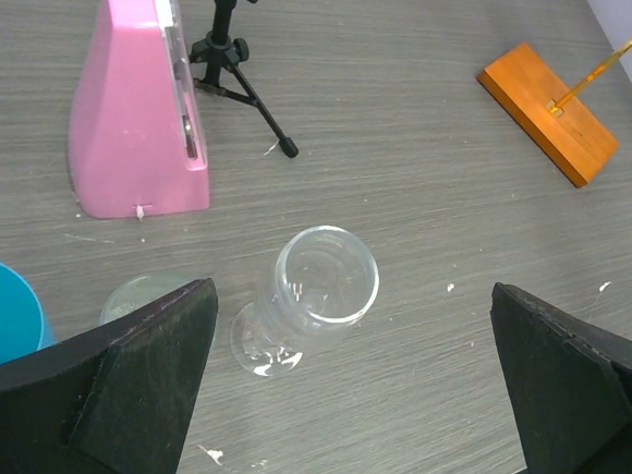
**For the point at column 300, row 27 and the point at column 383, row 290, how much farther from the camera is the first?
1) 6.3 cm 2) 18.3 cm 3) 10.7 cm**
3) 10.7 cm

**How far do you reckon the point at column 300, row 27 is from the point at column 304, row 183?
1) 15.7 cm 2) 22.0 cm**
2) 22.0 cm

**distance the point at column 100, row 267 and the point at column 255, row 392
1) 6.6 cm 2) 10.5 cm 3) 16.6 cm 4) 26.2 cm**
3) 16.6 cm

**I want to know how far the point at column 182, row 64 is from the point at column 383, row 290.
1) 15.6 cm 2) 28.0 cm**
2) 28.0 cm

